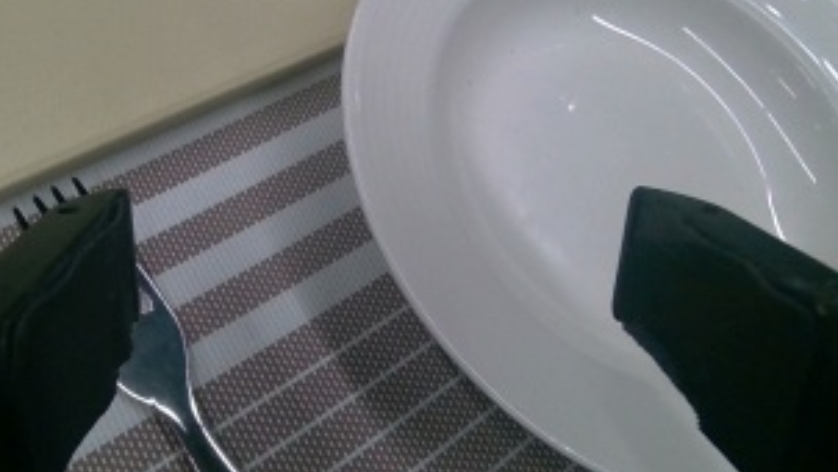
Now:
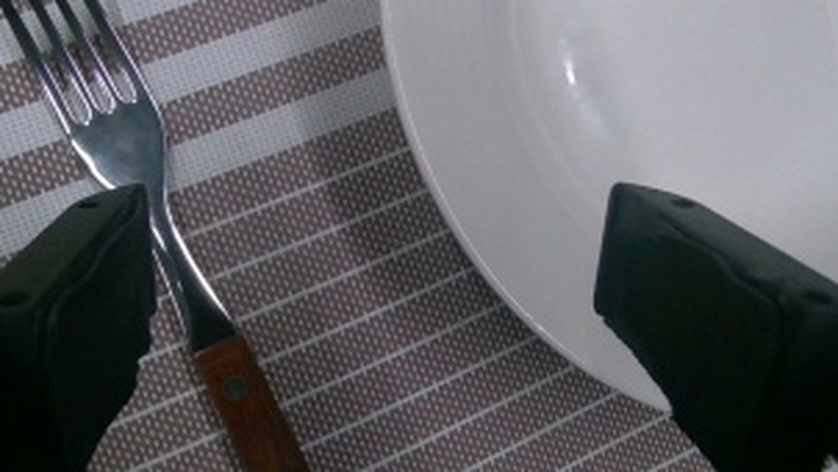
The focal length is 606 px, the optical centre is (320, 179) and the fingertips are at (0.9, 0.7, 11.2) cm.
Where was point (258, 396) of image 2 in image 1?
out of view
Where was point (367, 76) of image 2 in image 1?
[353, 253]
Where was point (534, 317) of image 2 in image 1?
[559, 441]
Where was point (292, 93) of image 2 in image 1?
[291, 278]
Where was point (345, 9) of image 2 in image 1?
[323, 200]
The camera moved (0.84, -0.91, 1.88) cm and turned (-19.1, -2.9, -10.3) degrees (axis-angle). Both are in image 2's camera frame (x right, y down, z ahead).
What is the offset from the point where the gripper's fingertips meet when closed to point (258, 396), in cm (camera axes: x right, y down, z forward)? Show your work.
Match in image 1: out of view, so can't triangulate
Depth by eye ≈ 15.6 cm
Right of the camera = (x - centre x) × depth / focal length = (258 - 320) × 15.6 / 606 = -1.6 cm
Down from the camera = (y - centre y) × depth / focal length = (396 - 179) × 15.6 / 606 = 5.6 cm
From the fingertips = (right, down, depth) - fingertips = (-1.6, 5.6, 15.6) - (0.9, 0.7, 11.2) = (-2.5, 4.9, 4.4) cm
Between the fingers? no
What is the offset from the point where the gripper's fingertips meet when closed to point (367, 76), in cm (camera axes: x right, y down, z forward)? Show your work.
Match in image 1: (353, 253)
Lens distortion: small
Corrected for the turn = (353, 253) rotated by (19.1, 2.9, 10.3) degrees = (389, 57)
Parallax in x = 389 - 367 = 22 px
Pixels from centre = 389 - 320 = 69 px
Depth = (focal length × move right - pixels from centre × move ahead) / parallax = (606 × 0.84 - 69 × 1.88) / 22 = (509.04 - 129.72) / 22 = 379.32 / 22 = 17.2 cm
Right of the camera = (x - centre x) × depth / focal length = (367 - 320) × 17.2 / 606 = 1.3 cm
Down from the camera = (y - centre y) × depth / focal length = (76 - 179) × 17.2 / 606 = -2.9 cm
From the fingertips = (right, down, depth) - fingertips = (1.3, -2.9, 17.2) - (0.9, 0.7, 11.2) = (0.4, -3.6, 6.0) cm
Between the fingers? no
